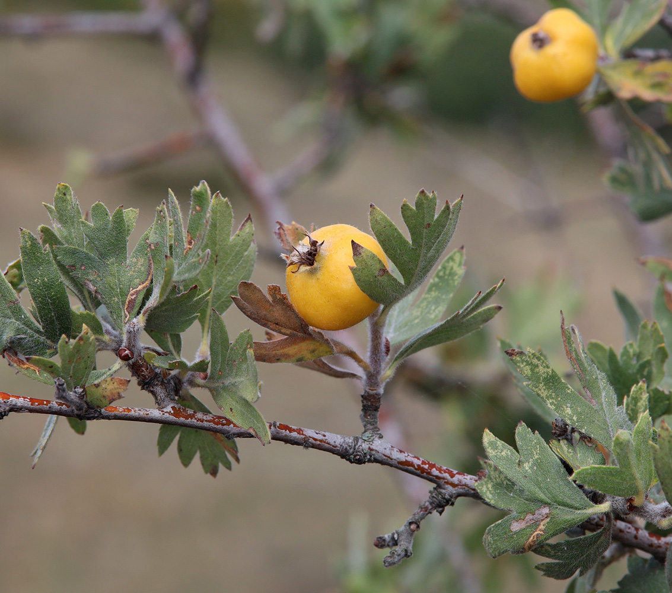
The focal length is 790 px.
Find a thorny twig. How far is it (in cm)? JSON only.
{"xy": [413, 526], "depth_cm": 14.8}
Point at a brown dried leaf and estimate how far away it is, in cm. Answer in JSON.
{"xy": [274, 312], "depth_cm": 14.1}
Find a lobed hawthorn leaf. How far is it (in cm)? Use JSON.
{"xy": [529, 493], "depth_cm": 13.6}
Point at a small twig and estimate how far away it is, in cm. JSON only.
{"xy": [373, 379], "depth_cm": 15.6}
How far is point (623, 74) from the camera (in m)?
0.182
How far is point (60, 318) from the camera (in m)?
0.143
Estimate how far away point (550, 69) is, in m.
0.175
